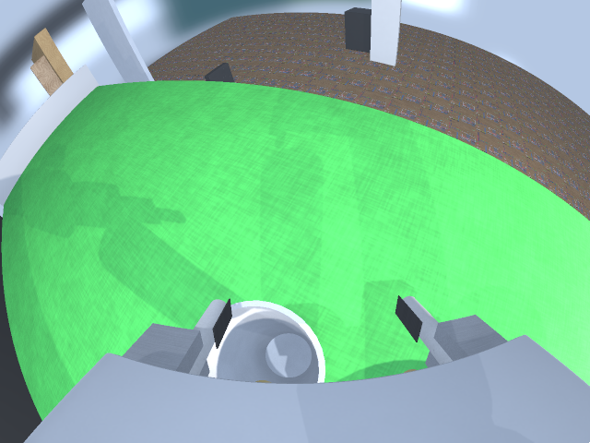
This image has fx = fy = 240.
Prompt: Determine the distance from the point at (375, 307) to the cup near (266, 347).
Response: It comes to 107 mm.

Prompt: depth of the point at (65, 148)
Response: Its depth is about 509 mm.

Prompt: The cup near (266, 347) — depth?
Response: It's 195 mm away.

